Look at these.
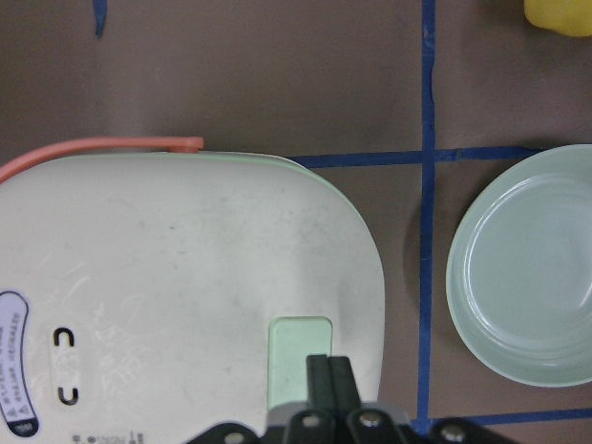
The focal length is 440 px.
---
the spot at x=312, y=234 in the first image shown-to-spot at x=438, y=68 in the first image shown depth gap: 16.1 cm
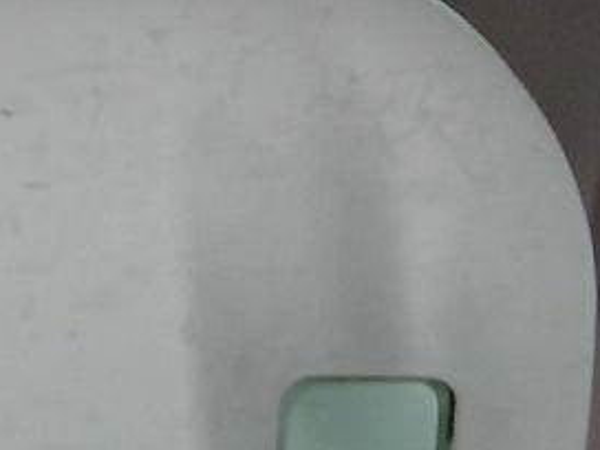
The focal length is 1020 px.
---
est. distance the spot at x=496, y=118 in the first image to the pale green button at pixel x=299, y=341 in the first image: 26.1 cm
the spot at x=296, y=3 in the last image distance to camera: 14.0 cm
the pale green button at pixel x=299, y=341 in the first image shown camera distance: 18.0 cm
